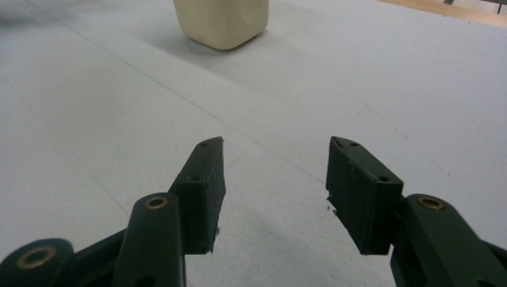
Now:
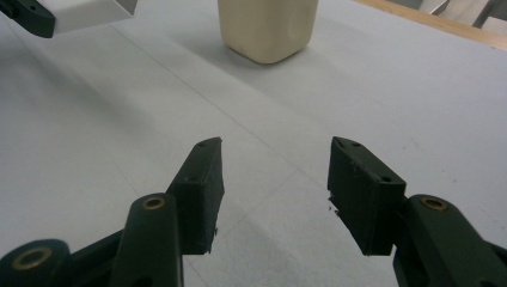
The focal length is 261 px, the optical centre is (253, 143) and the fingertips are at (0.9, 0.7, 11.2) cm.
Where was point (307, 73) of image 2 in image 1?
[270, 56]
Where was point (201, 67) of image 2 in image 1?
[163, 60]
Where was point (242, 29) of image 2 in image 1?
[197, 17]
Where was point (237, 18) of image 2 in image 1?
[190, 7]
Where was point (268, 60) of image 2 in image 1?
[227, 45]
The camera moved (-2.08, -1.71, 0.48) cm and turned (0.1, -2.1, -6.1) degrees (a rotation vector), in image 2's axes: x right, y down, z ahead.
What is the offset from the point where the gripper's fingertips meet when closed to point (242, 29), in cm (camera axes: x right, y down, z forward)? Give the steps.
In image 1: (197, 17)
Lens distortion: small
With the camera's turn undone = (197, 17) rotated by (-0.1, 2.1, 6.1) degrees = (220, 14)
Shift in x = 220 - 242 = -22 px
Pixels from centre = 220 - 253 = -33 px
Depth = (focal length · move right - pixels from centre · move ahead) / shift = (261 · (-2.08) - (-33) · 0.48) / (-22) = (-542.88 - (-15.84)) / (-22) = -527.04 / (-22) = 24.0 cm
Right of the camera = (x - centre x) · depth / focal length = (242 - 253) · 24.0 / 261 = -1.0 cm
Down from the camera = (y - centre y) · depth / focal length = (29 - 143) · 24.0 / 261 = -10.5 cm
From the fingertips = (right, down, depth) - fingertips = (-1.0, -10.5, 24.0) - (0.9, 0.7, 11.2) = (-1.9, -11.2, 12.8) cm
Is that point where the fingertips would close? no
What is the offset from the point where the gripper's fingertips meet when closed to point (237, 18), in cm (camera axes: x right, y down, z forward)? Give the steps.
In image 1: (190, 7)
Lens distortion: small
With the camera's turn undone = (190, 7) rotated by (-0.1, 2.1, 6.1) degrees = (215, 3)
Shift in x = 215 - 237 = -22 px
Pixels from centre = 215 - 253 = -38 px
Depth = (focal length · move right - pixels from centre · move ahead) / shift = (261 · (-2.08) - (-38) · 0.48) / (-22) = (-542.88 - (-18.24)) / (-22) = -524.64 / (-22) = 23.8 cm
Right of the camera = (x - centre x) · depth / focal length = (237 - 253) · 23.8 / 261 = -1.5 cm
Down from the camera = (y - centre y) · depth / focal length = (18 - 143) · 23.8 / 261 = -11.4 cm
From the fingertips = (right, down, depth) - fingertips = (-1.5, -11.4, 23.8) - (0.9, 0.7, 11.2) = (-2.4, -12.1, 12.6) cm
Is that point where the fingertips would close? no
